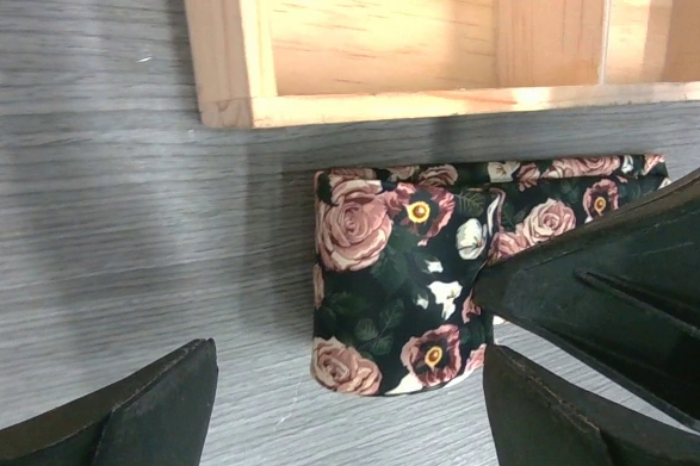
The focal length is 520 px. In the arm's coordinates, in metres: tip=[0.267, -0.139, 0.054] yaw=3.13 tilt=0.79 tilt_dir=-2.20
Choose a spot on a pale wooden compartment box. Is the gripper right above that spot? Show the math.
Pale wooden compartment box: at (305, 62)
Where the gripper would land: (330, 339)
Offset right in the picture ≈ 0.005 m (as if seen from straight overhead; perspective puts the point's pixel left of the landing spot)
Offset up in the picture ≈ 0.083 m
Picture right, in the arm's axes = (cos(yaw), sin(yaw)) = (cos(3.13), sin(3.13)) = (-1.000, 0.012)
Picture up, in the arm's axes = (-sin(yaw), cos(yaw)) = (-0.012, -1.000)
Move = offset right × picture right + offset up × picture up = 0.005 × (-1.000, 0.012) + 0.083 × (-0.012, -1.000) = (-0.006, -0.083) m
Target = tip + move = (0.267, -0.139) + (-0.006, -0.083) = (0.261, -0.222) m
Distance to move = √((-0.006)² + (-0.083)²) = 0.083 m
Lined up (within 0.02 m)? 0.083 ≥ 0.02, so no
